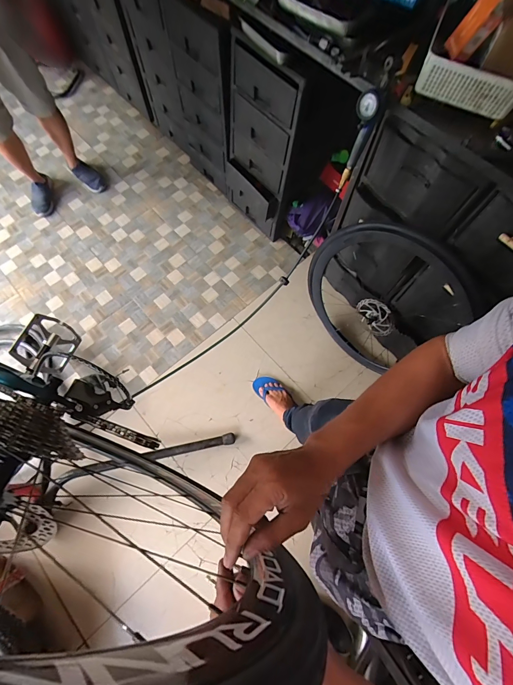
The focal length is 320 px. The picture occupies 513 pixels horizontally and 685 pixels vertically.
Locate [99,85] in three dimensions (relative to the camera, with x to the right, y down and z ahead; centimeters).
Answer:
(-96.9, -158.3, 196.1)

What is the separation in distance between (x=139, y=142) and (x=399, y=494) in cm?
218.7

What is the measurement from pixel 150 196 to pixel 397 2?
4.435 feet

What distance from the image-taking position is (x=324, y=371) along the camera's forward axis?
55.59 inches

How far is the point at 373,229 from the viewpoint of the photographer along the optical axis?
3.292ft

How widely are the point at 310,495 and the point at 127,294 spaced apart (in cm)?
144.0

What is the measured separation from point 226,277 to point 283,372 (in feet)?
1.819

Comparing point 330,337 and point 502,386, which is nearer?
point 502,386

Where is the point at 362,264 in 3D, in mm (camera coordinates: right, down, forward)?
(419, -310, 1260)

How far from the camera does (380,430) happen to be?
38.4 centimetres

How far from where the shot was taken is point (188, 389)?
4.560 feet

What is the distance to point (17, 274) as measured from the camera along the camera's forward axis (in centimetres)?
153.8

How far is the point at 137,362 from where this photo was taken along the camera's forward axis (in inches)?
56.22

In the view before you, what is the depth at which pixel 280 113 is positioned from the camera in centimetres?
110.9

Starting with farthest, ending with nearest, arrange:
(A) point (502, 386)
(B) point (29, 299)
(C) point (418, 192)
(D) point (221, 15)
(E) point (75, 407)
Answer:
(B) point (29, 299), (D) point (221, 15), (C) point (418, 192), (E) point (75, 407), (A) point (502, 386)

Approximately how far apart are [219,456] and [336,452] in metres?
0.997

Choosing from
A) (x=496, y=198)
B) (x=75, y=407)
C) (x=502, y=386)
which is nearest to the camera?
(x=502, y=386)

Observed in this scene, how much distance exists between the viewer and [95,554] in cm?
113.5

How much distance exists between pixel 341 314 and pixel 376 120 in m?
0.706

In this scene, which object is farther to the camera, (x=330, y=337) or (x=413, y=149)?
(x=330, y=337)

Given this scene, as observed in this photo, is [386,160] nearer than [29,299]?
Yes

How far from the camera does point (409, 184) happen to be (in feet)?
2.967

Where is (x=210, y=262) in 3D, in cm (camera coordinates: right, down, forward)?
(-22.8, -39.6, 158.1)
